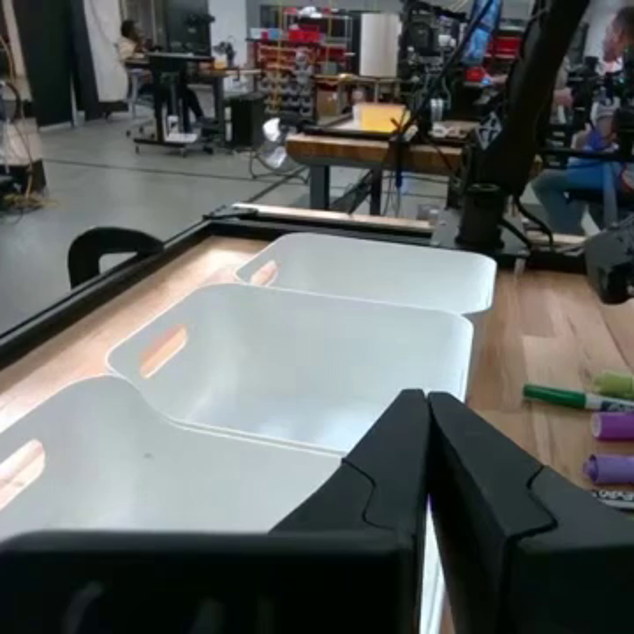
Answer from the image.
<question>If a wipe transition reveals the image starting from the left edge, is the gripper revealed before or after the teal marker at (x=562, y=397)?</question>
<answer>before</answer>
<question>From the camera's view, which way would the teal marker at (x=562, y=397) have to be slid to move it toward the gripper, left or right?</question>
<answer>left</answer>
